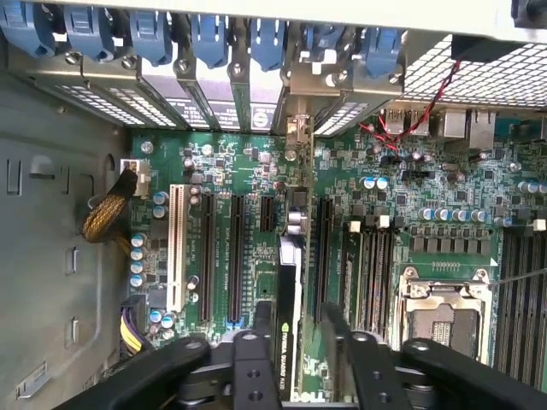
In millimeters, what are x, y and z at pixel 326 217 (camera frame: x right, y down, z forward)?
(36, 6, 237)

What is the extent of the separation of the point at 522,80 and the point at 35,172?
0.764 feet

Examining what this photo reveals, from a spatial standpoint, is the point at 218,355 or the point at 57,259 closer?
the point at 218,355

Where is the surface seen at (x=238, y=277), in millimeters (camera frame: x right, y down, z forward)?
(-25, 48, 238)

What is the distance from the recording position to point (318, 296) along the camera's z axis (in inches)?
9.55

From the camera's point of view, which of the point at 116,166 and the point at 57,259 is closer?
the point at 57,259

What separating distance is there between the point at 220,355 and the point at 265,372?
0.023 m

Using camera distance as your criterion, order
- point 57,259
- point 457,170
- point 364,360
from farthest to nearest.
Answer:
point 457,170 → point 57,259 → point 364,360

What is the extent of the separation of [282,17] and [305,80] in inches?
1.72

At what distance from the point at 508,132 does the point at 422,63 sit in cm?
14.3

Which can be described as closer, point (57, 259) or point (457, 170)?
point (57, 259)

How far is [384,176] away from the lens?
0.244m

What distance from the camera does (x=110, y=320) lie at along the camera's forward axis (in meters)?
0.222

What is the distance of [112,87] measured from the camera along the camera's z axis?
0.136 meters

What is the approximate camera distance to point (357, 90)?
13.1 cm

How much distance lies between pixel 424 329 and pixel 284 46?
0.736ft

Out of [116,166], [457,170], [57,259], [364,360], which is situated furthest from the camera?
[457,170]

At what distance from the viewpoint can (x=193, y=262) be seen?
0.779ft

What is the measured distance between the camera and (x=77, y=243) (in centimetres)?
18.1

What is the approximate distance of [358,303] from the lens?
0.246 m

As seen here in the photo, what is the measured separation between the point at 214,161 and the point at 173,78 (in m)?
0.107

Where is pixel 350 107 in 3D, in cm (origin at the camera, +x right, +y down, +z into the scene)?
(3.5, -4.6, 15.3)

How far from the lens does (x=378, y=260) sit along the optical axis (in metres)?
0.245
